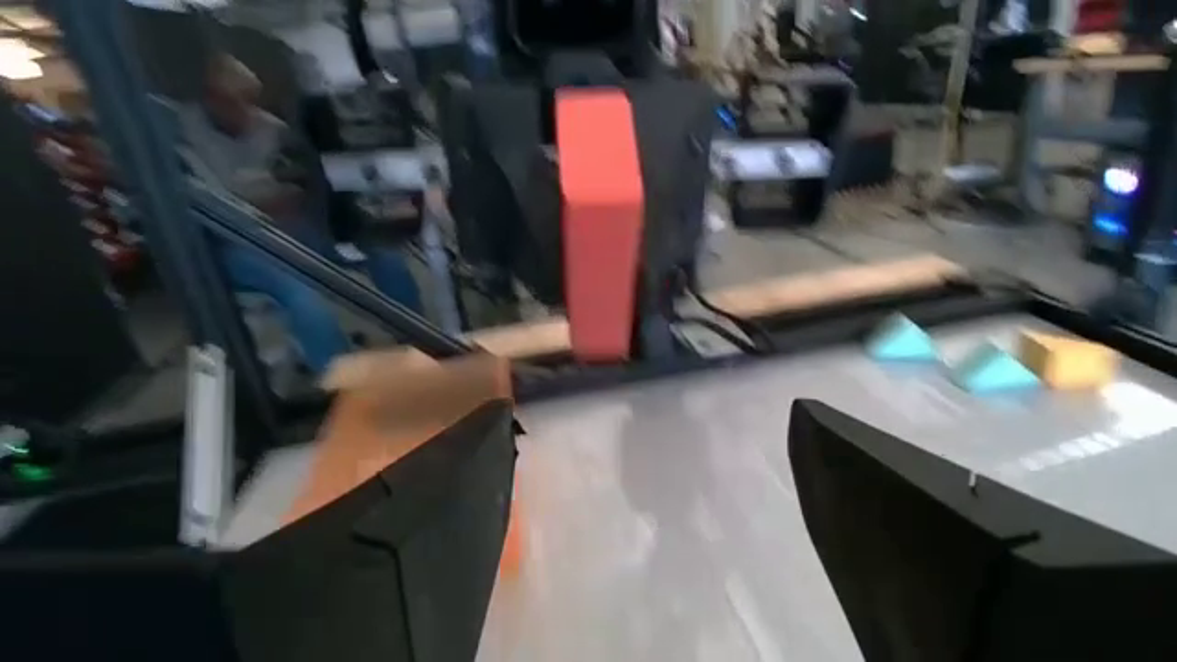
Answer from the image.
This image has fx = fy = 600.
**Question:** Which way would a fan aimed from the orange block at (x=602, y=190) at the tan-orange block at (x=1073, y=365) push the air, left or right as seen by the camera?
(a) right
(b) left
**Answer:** (a) right

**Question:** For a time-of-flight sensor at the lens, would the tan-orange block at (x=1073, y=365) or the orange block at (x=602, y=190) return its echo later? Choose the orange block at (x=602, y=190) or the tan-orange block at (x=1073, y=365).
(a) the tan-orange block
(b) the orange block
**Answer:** (a) the tan-orange block

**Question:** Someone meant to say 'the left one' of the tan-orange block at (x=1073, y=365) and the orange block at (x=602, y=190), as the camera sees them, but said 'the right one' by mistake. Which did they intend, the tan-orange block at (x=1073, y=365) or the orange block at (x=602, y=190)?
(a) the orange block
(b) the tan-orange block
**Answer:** (a) the orange block

